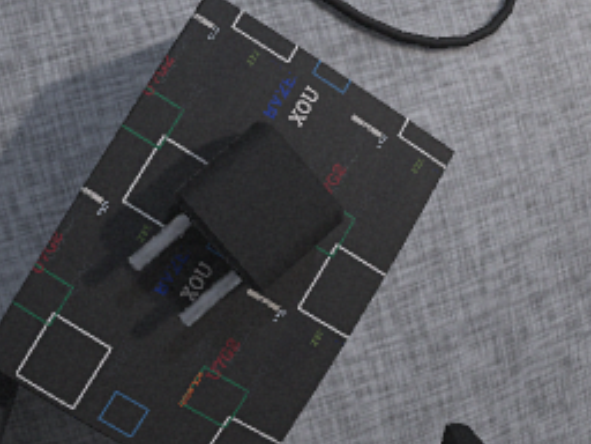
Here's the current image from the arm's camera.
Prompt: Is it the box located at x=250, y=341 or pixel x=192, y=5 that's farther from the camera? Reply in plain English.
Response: I think pixel x=192, y=5.

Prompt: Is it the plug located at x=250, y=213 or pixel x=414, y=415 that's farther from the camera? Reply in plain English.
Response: I think pixel x=414, y=415.

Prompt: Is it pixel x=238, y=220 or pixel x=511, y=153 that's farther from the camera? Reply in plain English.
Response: I think pixel x=511, y=153.

